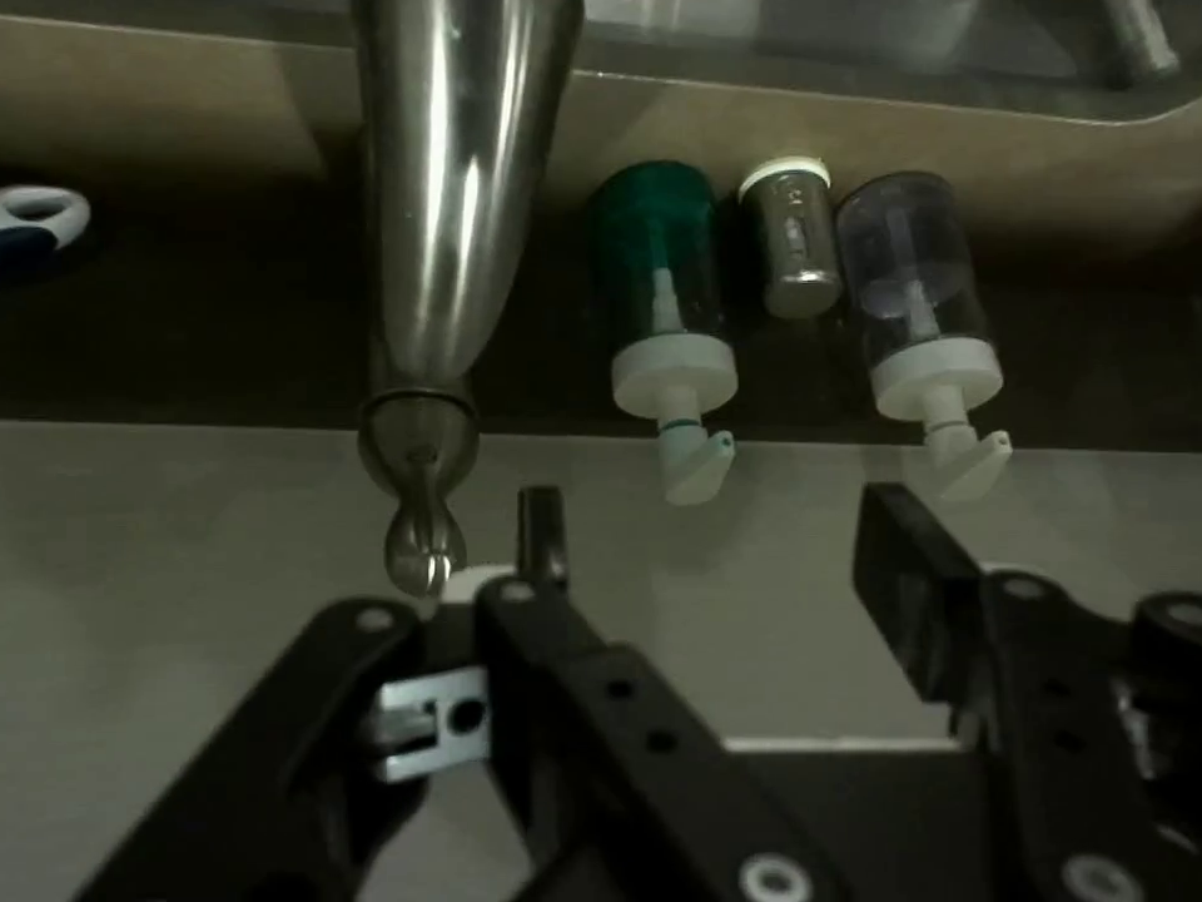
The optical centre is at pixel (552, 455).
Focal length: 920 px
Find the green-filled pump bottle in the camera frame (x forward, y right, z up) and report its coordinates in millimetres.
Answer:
(463, 51, 119)
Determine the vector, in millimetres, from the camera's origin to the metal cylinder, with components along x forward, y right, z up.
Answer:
(448, 119, 102)
